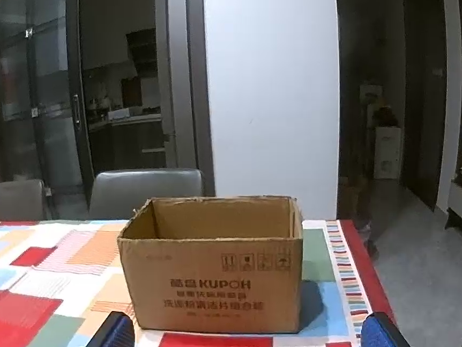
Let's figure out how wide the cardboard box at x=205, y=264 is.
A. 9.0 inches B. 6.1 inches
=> A.
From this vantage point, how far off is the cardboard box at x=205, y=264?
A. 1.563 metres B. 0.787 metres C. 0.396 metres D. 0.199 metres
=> C.
